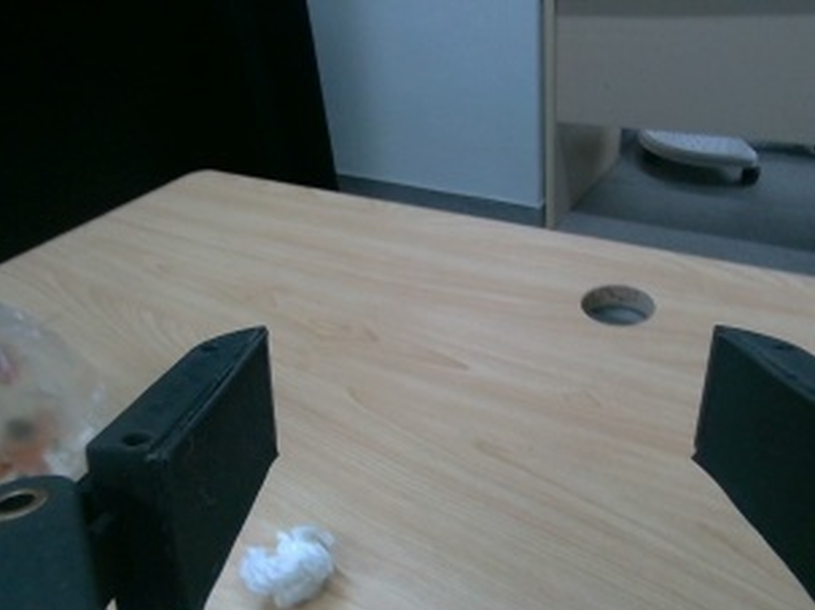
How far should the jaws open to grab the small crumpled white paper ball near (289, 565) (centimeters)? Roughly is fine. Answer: Roughly 4 centimeters.
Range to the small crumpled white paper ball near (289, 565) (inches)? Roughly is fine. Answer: The camera is 10 inches from the small crumpled white paper ball near (289, 565).
